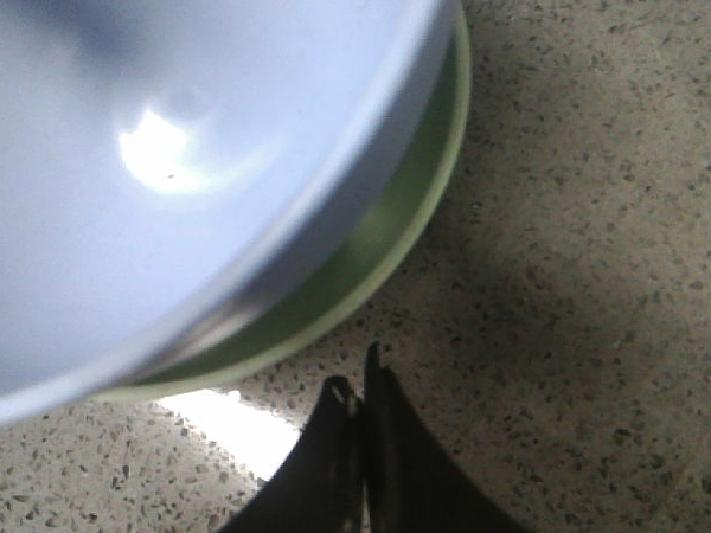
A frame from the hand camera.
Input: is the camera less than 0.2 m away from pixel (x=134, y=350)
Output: yes
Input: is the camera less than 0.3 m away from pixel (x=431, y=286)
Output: yes
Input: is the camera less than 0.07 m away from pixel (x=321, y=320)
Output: no
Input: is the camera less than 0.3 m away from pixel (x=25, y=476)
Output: yes
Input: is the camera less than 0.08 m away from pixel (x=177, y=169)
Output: no
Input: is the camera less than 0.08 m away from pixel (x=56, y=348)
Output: no
